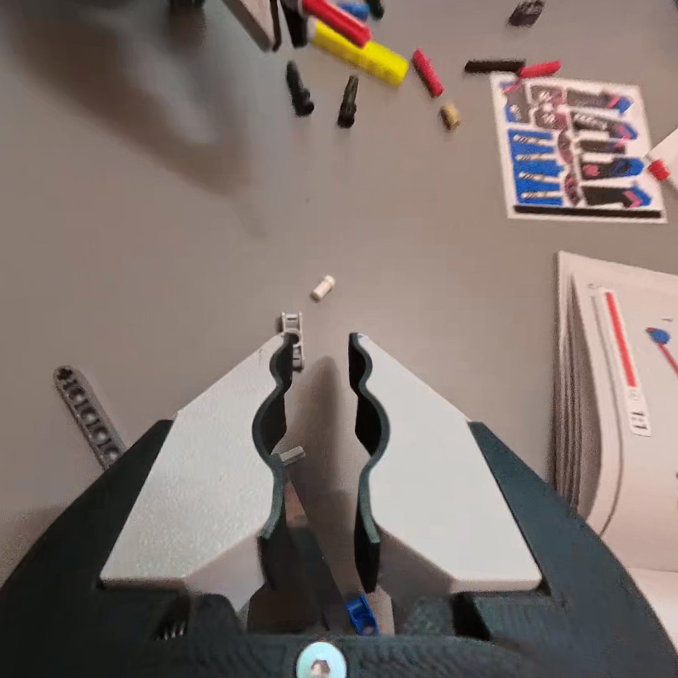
The distance between the camera and the spot at pixel (536, 78) comes out to 23 cm.
The Euclidean distance from the short white pin at (322, 287) to the long dark grey holed beam at (87, 417) measures 10 cm.
In the real scene, the spot at pixel (536, 78) and the spot at pixel (103, 234) are separated by 22 cm, point to point.
Of the short white pin at (322, 287) and the long dark grey holed beam at (87, 417), the one nearer the lens is the long dark grey holed beam.
The spot at pixel (444, 104) is at a depth of 21 cm.
Comparing the spot at pixel (483, 248) with the spot at pixel (222, 416), the nearer to the camera is the spot at pixel (222, 416).
